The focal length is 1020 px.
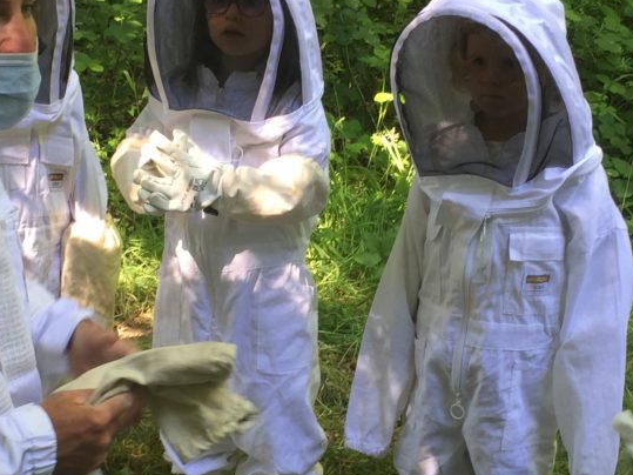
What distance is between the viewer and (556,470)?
13.6ft

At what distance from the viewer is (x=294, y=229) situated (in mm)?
3623

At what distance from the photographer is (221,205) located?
346 centimetres

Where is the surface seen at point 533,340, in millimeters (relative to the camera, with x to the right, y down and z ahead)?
(674, 319, 3171)

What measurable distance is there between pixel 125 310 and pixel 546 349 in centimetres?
274

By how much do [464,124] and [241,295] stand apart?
3.22 ft

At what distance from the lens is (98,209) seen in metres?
3.96

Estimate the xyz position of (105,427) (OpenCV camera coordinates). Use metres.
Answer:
(-0.44, 0.39, 2.11)

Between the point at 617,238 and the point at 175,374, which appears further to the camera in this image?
the point at 617,238

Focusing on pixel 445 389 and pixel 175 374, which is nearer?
pixel 175 374

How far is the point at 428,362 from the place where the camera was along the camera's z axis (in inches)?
131

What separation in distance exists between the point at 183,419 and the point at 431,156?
4.77 ft

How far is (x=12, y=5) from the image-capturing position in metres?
2.19

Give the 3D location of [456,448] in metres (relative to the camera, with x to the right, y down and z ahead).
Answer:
(0.47, 0.71, 3.41)

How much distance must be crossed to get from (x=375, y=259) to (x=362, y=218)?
0.38 metres

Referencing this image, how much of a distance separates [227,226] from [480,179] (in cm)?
93

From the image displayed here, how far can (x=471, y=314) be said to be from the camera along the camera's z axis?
10.6 feet

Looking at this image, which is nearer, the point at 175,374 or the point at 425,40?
the point at 175,374

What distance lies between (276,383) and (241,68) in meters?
1.15

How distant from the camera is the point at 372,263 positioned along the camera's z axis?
553 cm

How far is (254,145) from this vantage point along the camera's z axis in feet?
11.8
